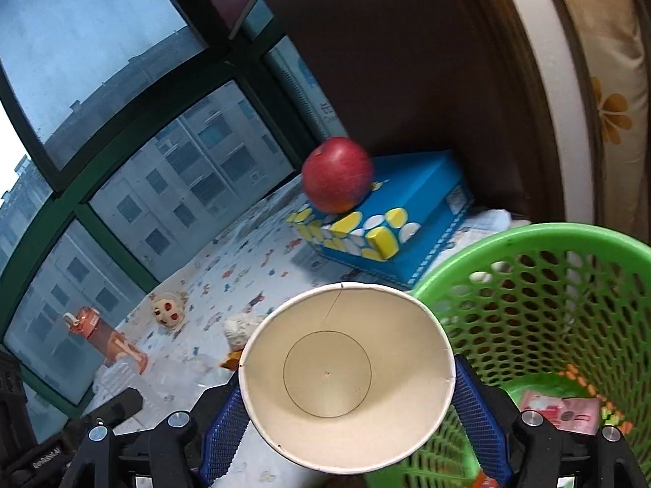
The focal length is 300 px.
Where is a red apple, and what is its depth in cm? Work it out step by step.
Position in the image: (338, 170)
Opposite edges: (308, 199), (367, 152)
Span in pixels = √((367 - 308)² + (199 - 152)²) = 75 px
Real span ≈ 8.5 cm
Depth = focal length · real span / span in pixels = 300 · 8.5 / 75 = 34.0 cm
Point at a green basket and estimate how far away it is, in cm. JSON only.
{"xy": [530, 302], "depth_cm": 27.5}
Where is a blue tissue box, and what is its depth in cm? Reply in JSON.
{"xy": [396, 233], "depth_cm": 29.4}
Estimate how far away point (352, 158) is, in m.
0.316
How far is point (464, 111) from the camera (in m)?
0.269
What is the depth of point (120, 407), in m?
0.148
